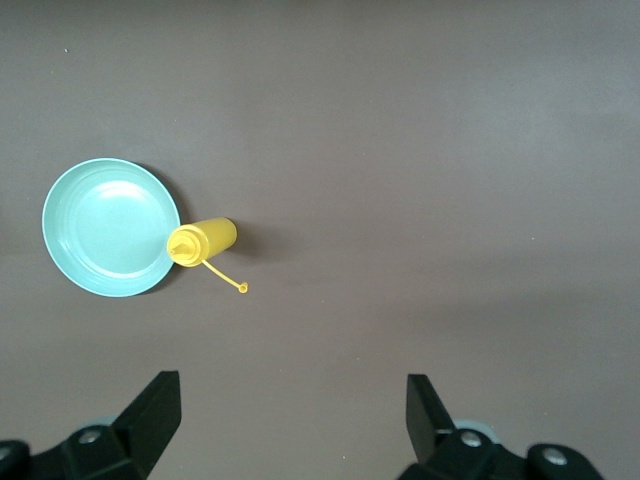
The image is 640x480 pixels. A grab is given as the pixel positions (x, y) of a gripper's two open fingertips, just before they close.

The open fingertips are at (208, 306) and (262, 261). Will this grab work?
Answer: No

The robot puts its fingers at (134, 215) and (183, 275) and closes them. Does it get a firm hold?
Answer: No

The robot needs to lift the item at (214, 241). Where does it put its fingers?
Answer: [[165, 249], [215, 218]]

